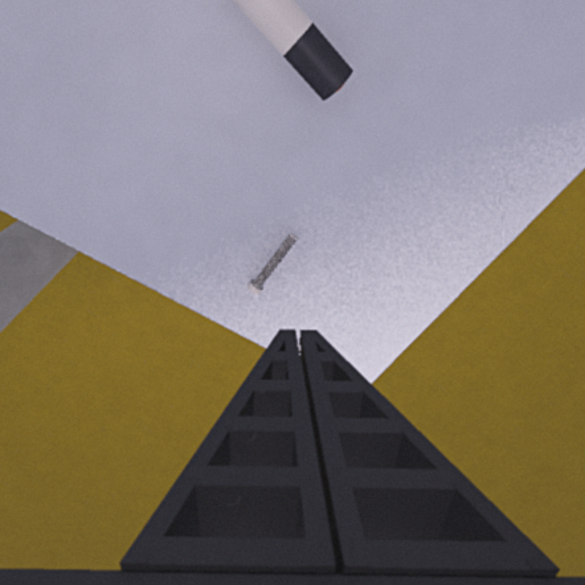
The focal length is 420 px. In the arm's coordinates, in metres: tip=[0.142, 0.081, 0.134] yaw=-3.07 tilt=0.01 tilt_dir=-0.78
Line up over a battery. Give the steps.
Battery: at (285, 24)
Spot straight below the gripper: (282, 193)
Error right in the picture ≈ -0.002 m
Error up in the picture ≈ 0.078 m
Picture right, in the arm's axes = (cos(yaw), sin(yaw)) = (cos(-3.07), sin(-3.07)) = (-0.997, -0.072)
Picture up, in the arm's axes = (-sin(yaw), cos(yaw)) = (0.072, -0.997)
Move = error right × picture right + error up × picture up = -0.002 × (-0.997, -0.072) + 0.078 × (0.072, -0.997) = (0.008, -0.078) m
Goal = tip + move = (0.142, 0.081) + (0.008, -0.078) = (0.150, 0.003) m
Distance to move = √(0.008² + (-0.078)²) = 0.078 m
Lined up before the move (within 0.02 m)? 0.078 ≥ 0.02, so no
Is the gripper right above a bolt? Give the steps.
Bolt: at (271, 265)
Spot straight below the gripper: (282, 193)
Error right in the picture ≈ -0.005 m
Error up in the picture ≈ -0.040 m
Picture right, in the arm's axes = (cos(yaw), sin(yaw)) = (cos(-3.07), sin(-3.07)) = (-0.997, -0.072)
Picture up, in the arm's axes = (-sin(yaw), cos(yaw)) = (0.072, -0.997)
Move = error right × picture right + error up × picture up = -0.005 × (-0.997, -0.072) + (-0.040) × (0.072, -0.997) = (0.002, 0.040) m
Goal = tip + move = (0.142, 0.081) + (0.002, 0.040) = (0.144, 0.121) m
Distance to move = √(0.002² + 0.040²) = 0.040 m
Lined up (within 0.02 m)? 0.040 ≥ 0.02, so no
